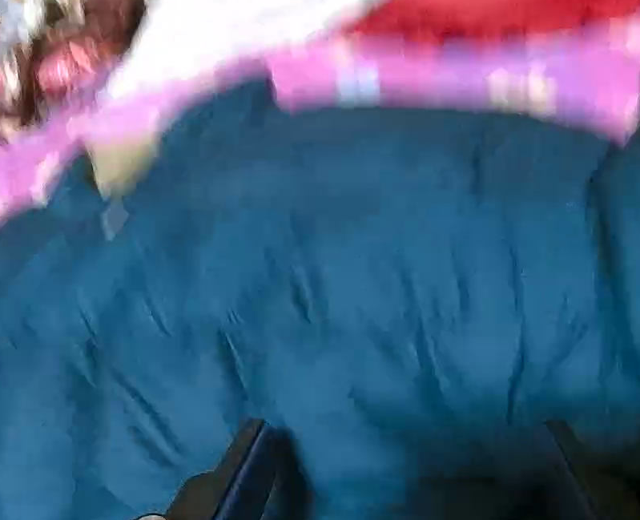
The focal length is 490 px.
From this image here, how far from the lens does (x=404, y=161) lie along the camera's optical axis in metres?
0.226

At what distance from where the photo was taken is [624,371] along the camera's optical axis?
0.112 m

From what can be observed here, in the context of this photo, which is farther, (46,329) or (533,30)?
(533,30)

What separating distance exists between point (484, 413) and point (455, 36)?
0.329 metres

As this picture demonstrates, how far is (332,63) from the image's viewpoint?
0.409m

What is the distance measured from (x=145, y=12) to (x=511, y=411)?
30.84 inches

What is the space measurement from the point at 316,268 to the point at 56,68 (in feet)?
2.394

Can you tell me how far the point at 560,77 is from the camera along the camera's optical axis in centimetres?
29.8

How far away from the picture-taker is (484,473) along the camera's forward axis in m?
0.125

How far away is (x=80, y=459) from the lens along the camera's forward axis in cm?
17.3

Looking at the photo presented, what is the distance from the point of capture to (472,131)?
0.753 feet

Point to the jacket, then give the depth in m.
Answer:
(393,255), 0.190 m

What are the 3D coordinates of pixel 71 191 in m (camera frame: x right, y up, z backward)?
(-0.184, 0.053, -0.329)

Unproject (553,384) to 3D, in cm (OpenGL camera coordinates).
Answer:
(6.7, -3.6, -12.8)

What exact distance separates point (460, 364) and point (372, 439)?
0.036 meters

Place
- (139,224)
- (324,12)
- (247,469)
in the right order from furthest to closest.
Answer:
1. (324,12)
2. (139,224)
3. (247,469)

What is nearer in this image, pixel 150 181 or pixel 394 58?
pixel 150 181

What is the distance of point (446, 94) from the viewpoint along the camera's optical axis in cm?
31.4
